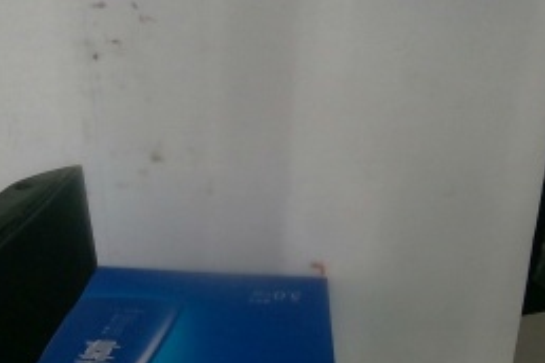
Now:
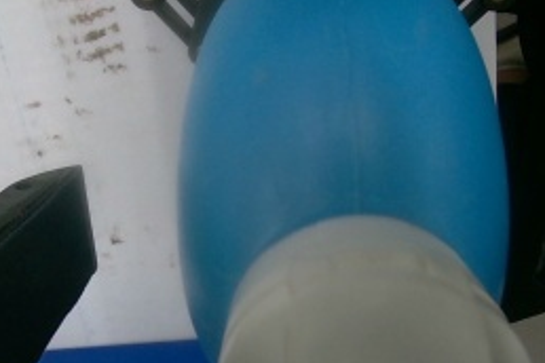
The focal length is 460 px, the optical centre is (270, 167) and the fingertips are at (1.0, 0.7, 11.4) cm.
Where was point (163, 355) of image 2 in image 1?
[194, 282]
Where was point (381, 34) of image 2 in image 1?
out of view
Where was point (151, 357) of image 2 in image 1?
[177, 280]
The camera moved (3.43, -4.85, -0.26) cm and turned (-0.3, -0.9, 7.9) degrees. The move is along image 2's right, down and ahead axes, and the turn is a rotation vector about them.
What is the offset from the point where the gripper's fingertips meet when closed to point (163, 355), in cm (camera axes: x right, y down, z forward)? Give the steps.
Match in image 1: (194, 282)
Lens distortion: small
Without the rotation = (194, 282) rotated by (0.3, 0.9, -7.9) degrees = (218, 288)
Parallax in y = 288 − 355 = -67 px
Pixels from centre = 288 − 167 = 121 px
Depth = (focal length × move down − pixels from centre × move ahead) / parallax = (460 × (-4.85) − 121 × (-0.26)) / (-67) = (-2231 − (-31.46)) / (-67) = -2199.54 / (-67) = 32.8 cm
Right of the camera = (x − centre x) × depth / focal length = (163 − 270) × 32.8 / 460 = -7.6 cm
Down from the camera = (y − centre y) × depth / focal length = (355 − 167) × 32.8 / 460 = 13.4 cm
Offset = (right, down, depth) − fingertips = (-7.6, 13.4, 32.8) − (1.0, 0.7, 11.4) = (-8.6, 12.7, 21.4) cm
If I closed now, would that point be between the fingertips? no
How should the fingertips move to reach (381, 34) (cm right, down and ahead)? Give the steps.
Match in image 1: out of view, so can't triangulate
Estimated depth ≈ 9.0 cm
Right of the camera = (x − centre x) × depth / focal length = (381 − 270) × 9.0 / 460 = 2.2 cm
Down from the camera = (y − centre y) × depth / focal length = (34 − 167) × 9.0 / 460 = -2.6 cm
Offset = (right, down, depth) − fingertips = (2.2, -2.6, 9.0) − (1.0, 0.7, 11.4) = (1.2, -3.3, -2.4) cm
If I closed now, would that point be between the fingertips? no
